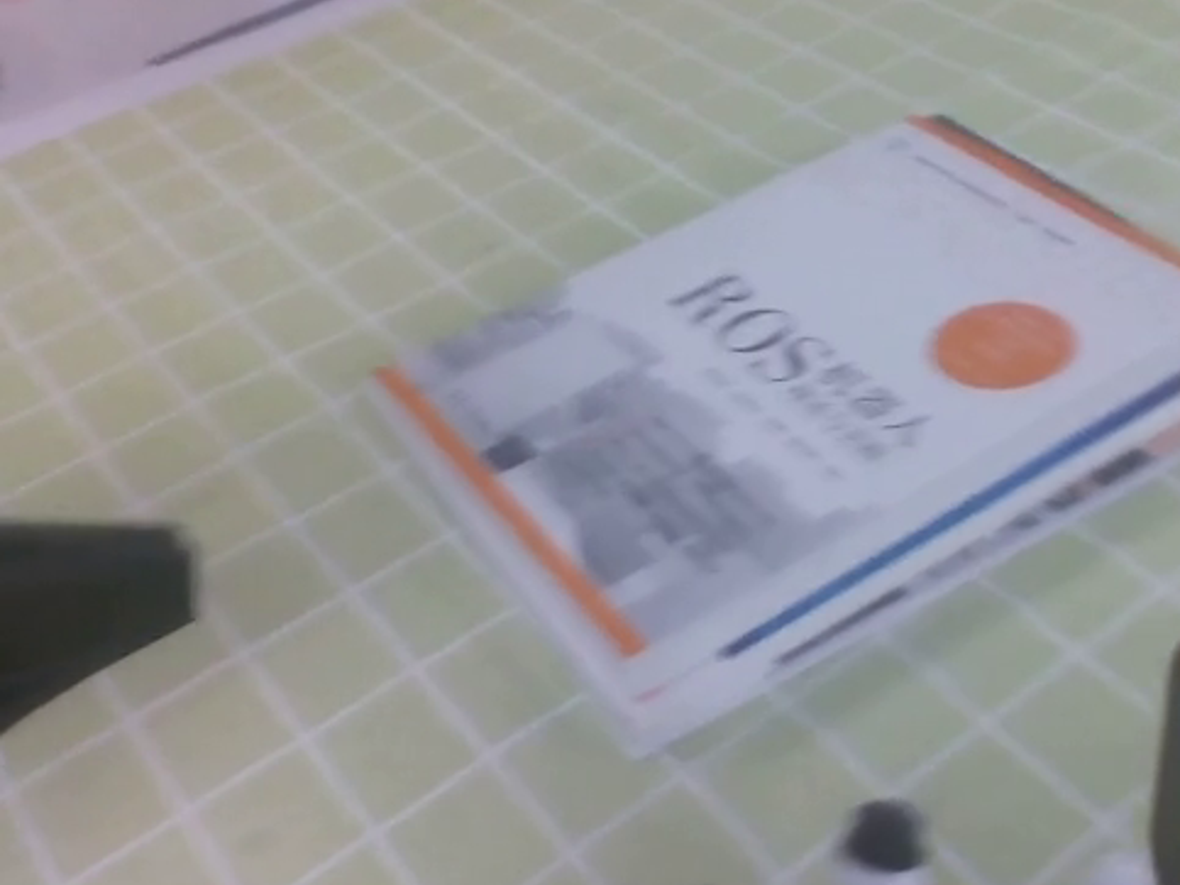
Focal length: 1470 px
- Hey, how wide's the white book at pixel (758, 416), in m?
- I'd say 0.271 meters.
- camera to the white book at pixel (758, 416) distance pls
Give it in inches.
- About 19.9 inches from the camera.
